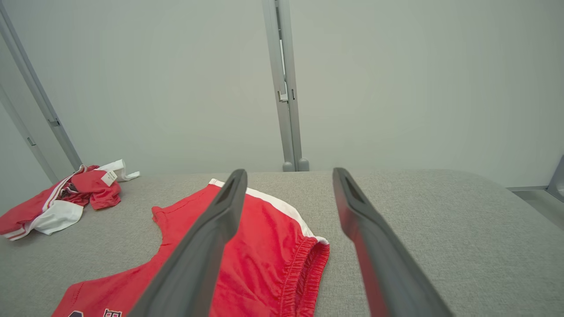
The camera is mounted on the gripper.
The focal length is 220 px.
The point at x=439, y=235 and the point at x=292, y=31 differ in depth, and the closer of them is the point at x=439, y=235.
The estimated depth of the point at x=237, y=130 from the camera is 76.4 cm.
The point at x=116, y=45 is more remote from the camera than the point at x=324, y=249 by 43.3 cm.
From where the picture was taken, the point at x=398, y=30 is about 58.6 cm away.
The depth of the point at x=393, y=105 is 67.4 cm.
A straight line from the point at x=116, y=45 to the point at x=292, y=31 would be 58.3 cm long.
